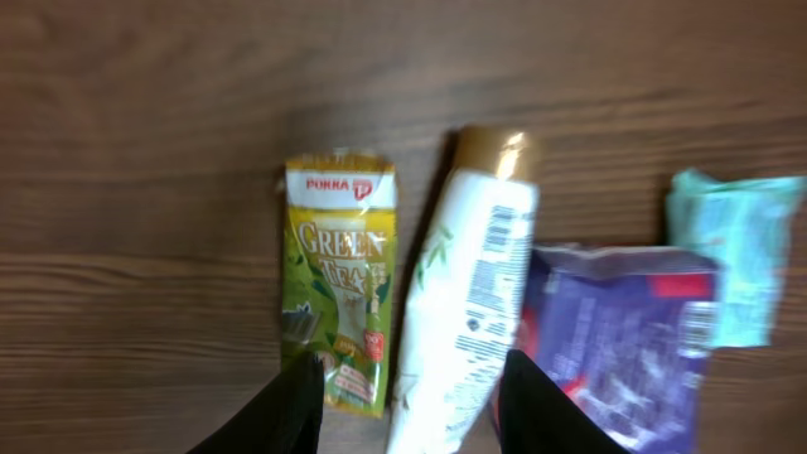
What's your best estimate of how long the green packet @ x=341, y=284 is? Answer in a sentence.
The real-world length of the green packet @ x=341, y=284 comes to approximately 12.9 centimetres.
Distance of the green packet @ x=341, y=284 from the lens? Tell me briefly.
The green packet @ x=341, y=284 is at a depth of 20.4 centimetres.
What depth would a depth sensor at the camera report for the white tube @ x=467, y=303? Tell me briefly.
The depth of the white tube @ x=467, y=303 is 23.3 centimetres.
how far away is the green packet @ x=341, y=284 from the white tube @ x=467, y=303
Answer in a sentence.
The vector from the white tube @ x=467, y=303 to the green packet @ x=341, y=284 has a length of 7.4 centimetres.
